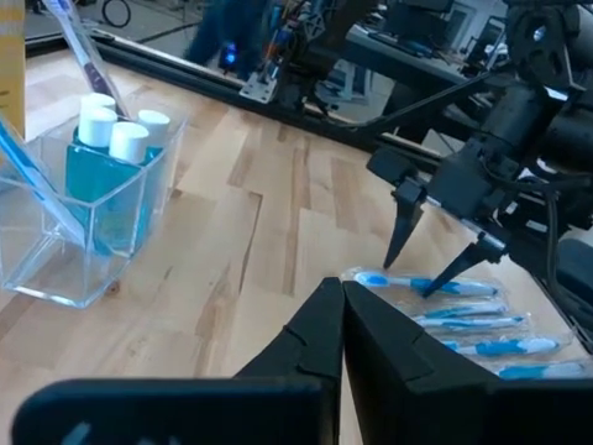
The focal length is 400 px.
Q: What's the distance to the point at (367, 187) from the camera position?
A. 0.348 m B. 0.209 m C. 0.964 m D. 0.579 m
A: D
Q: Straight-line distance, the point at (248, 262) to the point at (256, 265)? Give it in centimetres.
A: 0.7 cm
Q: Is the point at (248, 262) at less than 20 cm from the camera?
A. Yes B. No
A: B
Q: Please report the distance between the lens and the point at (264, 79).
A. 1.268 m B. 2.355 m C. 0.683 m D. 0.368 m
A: C
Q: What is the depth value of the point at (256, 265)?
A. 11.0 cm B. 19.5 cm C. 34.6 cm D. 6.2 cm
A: C
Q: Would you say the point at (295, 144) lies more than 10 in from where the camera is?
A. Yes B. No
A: A
